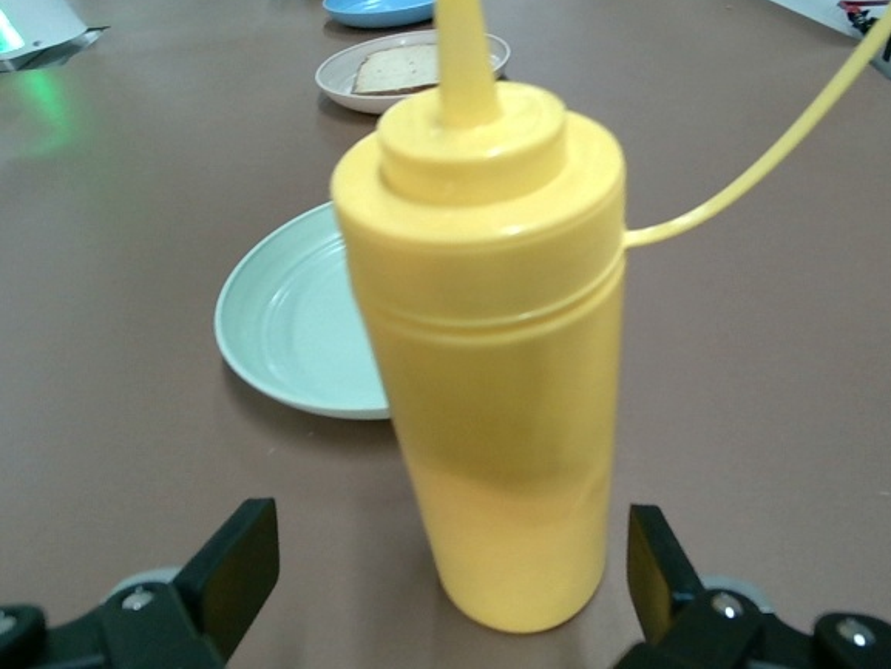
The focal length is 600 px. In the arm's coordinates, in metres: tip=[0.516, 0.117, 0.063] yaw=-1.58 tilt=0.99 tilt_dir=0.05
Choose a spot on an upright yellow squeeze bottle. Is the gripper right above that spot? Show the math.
Upright yellow squeeze bottle: pixel (487, 346)
Where the gripper would land: (458, 518)
Gap right in the picture ≈ 0.015 m
Gap up in the picture ≈ -0.005 m (measured in the arm's xy plane; from this camera angle, the point appears above the landing spot)
Picture right, in the arm's axes = (cos(yaw), sin(yaw)) = (cos(-1.58), sin(-1.58)) = (-0.009, -1.000)
Picture up, in the arm's axes = (-sin(yaw), cos(yaw)) = (1.000, -0.009)
Move = gap right * picture right + gap up * picture up = 0.015 * (-0.009, -1.000) + (-0.005) * (1.000, -0.009) = (-0.005, -0.015) m
New position = tip + move = (0.516, 0.117) + (-0.005, -0.015) = (0.511, 0.102) m
Length of the move = sqrt((-0.005)^2 + (-0.015)^2) = 0.016 m
Lined up (within 0.02 m)? 0.016 < 0.02, so yes
